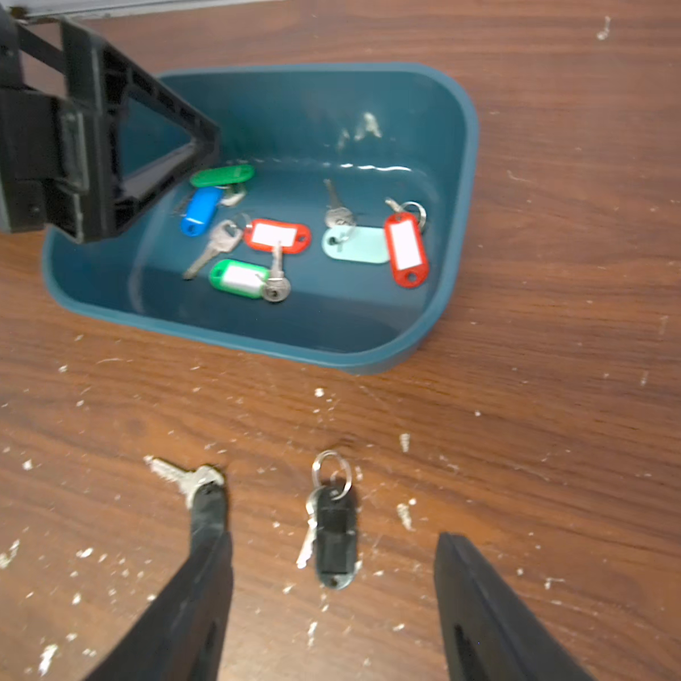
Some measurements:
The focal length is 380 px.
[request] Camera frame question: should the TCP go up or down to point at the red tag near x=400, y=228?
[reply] up
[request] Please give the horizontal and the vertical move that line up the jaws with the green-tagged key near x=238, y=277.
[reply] left: 56 millimetres, up: 3 millimetres
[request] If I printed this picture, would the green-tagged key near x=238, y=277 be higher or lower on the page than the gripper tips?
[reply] higher
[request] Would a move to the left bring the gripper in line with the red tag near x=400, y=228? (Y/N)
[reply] N
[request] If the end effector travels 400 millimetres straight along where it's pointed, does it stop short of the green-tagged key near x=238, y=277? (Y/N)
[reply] N
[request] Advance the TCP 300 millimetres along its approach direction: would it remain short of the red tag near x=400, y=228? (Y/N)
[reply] N
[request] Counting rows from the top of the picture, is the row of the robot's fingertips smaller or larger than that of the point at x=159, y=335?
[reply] larger
